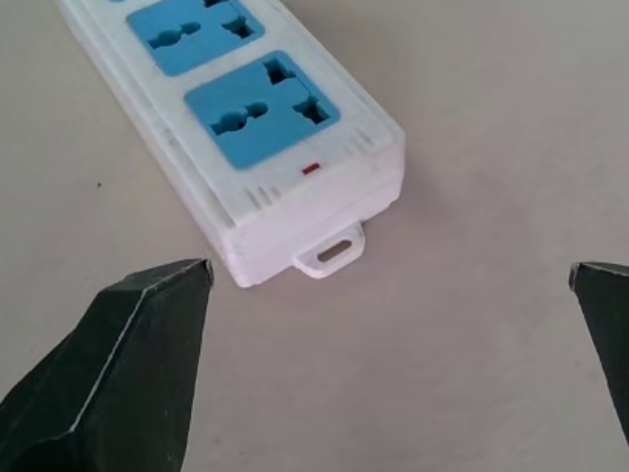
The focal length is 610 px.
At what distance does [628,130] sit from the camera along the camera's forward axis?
0.693ft

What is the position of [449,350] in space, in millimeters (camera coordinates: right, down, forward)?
(38, 32, 171)

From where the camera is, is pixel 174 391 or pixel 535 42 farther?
pixel 535 42

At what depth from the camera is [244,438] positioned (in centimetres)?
16.0

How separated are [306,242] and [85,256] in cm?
7.2

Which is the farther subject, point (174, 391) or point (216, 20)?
point (216, 20)

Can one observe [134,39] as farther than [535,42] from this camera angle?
No

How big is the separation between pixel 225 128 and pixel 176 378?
0.096 meters

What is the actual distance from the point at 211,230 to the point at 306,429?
5.8cm

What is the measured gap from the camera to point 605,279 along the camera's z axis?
92 mm

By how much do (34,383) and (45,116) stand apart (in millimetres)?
177

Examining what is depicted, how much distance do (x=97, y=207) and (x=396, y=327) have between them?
0.103 metres

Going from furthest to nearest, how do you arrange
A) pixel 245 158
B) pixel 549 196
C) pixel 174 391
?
1. pixel 549 196
2. pixel 245 158
3. pixel 174 391

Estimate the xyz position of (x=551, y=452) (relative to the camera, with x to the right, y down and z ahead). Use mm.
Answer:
(61, 56, 156)

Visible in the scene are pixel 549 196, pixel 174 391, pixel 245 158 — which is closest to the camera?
pixel 174 391

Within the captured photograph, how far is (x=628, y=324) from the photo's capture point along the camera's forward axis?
85 millimetres

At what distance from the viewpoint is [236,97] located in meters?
0.169

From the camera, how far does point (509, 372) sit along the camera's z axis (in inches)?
6.60

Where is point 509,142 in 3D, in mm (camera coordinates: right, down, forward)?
(68, -33, 209)

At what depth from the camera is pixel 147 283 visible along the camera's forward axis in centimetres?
8.4

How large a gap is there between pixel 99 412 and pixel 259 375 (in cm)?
10.8

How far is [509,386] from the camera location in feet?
0.543

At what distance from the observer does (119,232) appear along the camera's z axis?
194mm
